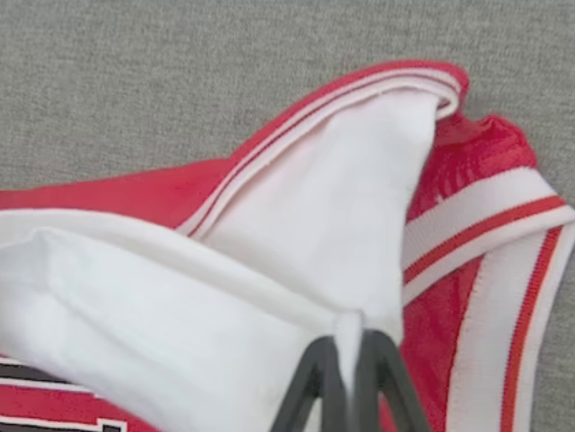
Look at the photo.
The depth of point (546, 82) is 18.3 centimeters.
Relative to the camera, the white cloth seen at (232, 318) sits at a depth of 11.9 centimeters.
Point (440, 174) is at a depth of 17.7 centimeters.
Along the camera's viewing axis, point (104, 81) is 23.9 centimeters out.
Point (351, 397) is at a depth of 8.7 centimeters.
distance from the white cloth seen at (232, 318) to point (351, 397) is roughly 3.8 centimeters
